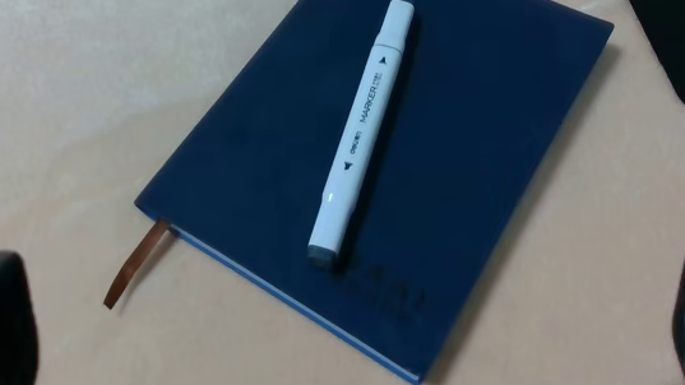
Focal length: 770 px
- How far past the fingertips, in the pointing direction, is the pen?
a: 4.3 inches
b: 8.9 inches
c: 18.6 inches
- b
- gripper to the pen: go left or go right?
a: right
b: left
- a
